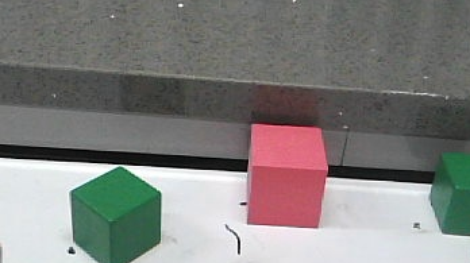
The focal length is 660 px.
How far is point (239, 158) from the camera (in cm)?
59.5
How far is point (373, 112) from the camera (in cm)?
56.2
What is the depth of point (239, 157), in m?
0.594
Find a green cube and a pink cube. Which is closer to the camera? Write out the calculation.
Green cube: pixel (115, 208), depth ≈ 46.7 cm
Pink cube: pixel (289, 154), depth ≈ 52.1 cm
Depths: 46.7 < 52.1
Answer: green cube
